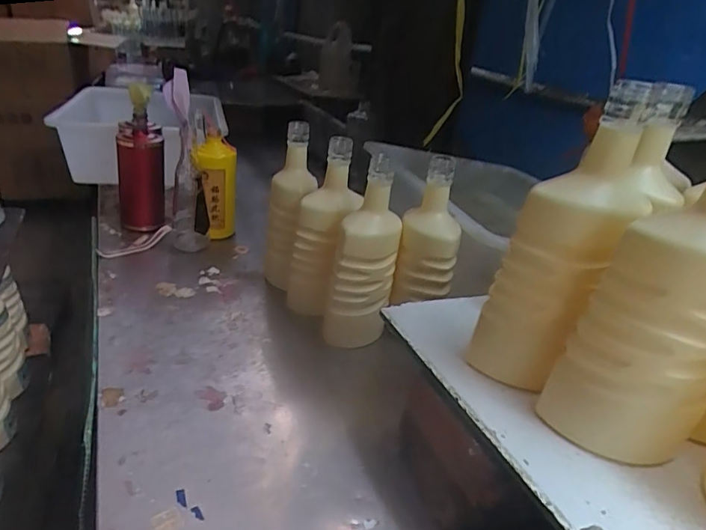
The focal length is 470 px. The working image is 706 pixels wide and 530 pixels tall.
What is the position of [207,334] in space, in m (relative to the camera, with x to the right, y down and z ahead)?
(-0.200, 0.096, 0.629)

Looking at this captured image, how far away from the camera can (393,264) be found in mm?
635

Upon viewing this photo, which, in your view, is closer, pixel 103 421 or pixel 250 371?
pixel 103 421

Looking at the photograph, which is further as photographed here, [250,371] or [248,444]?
[250,371]

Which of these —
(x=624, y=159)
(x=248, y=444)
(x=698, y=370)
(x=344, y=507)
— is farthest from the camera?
(x=248, y=444)

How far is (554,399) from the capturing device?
0.40 metres

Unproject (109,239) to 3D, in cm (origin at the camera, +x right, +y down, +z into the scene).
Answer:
(-43.6, -4.6, 80.6)

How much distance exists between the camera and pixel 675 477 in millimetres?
376

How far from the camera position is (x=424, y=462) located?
0.45m

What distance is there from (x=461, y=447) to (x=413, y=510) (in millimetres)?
101

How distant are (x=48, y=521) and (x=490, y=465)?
92.8 cm

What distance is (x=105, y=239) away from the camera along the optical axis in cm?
80.5

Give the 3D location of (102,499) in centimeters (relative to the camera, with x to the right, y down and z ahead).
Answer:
(-22.2, 20.7, 39.8)

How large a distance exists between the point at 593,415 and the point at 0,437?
77.1 centimetres

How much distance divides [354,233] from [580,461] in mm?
326

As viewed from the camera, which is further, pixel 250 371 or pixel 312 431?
pixel 250 371

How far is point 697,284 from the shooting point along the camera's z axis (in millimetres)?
315

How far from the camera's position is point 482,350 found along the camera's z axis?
45.1 centimetres

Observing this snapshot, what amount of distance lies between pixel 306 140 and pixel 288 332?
0.916 ft

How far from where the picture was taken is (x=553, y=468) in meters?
0.36

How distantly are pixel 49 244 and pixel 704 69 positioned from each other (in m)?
1.75

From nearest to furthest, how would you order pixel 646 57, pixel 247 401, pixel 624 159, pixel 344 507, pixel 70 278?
pixel 624 159 < pixel 344 507 < pixel 247 401 < pixel 646 57 < pixel 70 278

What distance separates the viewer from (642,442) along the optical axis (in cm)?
37.1
